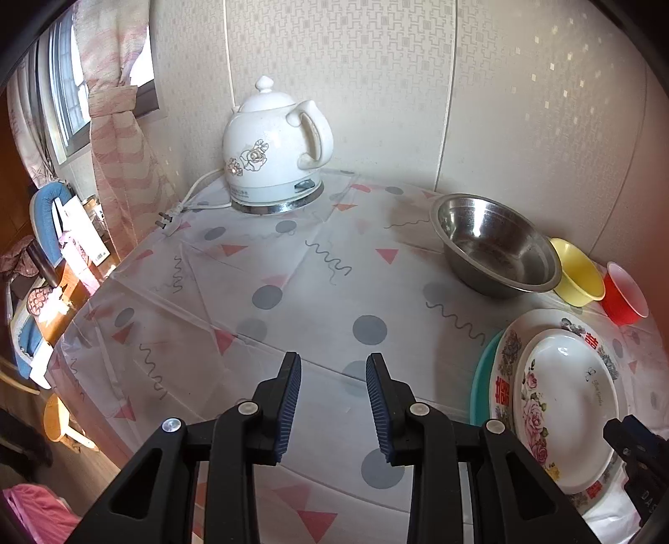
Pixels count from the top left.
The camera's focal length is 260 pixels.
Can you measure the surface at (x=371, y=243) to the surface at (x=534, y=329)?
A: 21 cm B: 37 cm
A
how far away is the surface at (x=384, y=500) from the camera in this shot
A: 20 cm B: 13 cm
B
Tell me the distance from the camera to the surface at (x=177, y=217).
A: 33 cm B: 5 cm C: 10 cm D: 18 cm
A
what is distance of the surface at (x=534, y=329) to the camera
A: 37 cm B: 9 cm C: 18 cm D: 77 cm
C
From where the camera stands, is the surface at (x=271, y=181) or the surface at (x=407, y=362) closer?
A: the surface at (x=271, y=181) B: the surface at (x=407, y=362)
B
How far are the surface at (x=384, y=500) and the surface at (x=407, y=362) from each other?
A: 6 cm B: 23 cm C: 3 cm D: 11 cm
D
